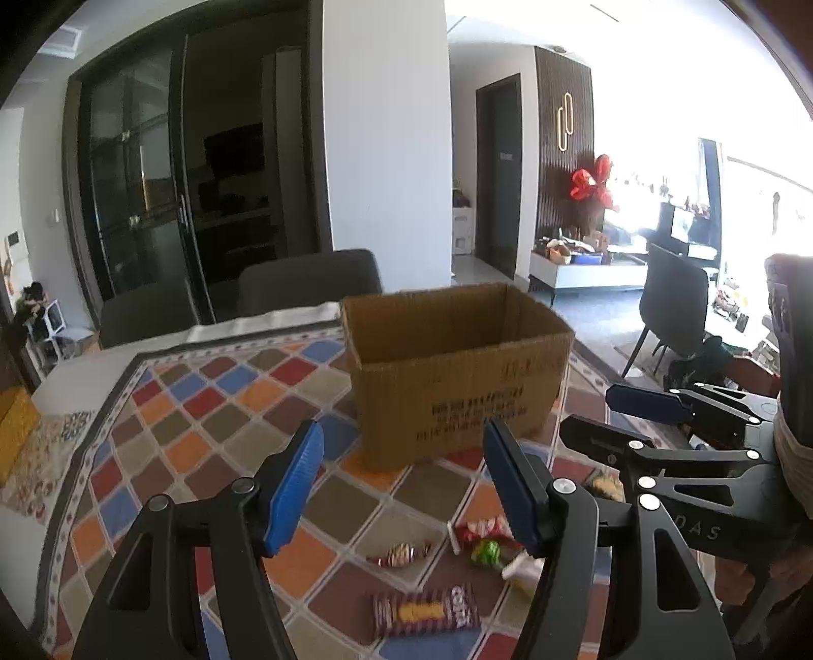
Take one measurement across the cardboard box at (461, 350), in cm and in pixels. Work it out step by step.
True span ~ 20.0 cm
Opposite edges: (452, 287), (475, 446)
Span in pixels = sqrt((475 - 452)**2 + (446 - 287)**2) = 161 px
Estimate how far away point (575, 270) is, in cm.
219.8
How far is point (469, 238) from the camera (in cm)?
358.9
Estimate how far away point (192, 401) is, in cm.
43.5
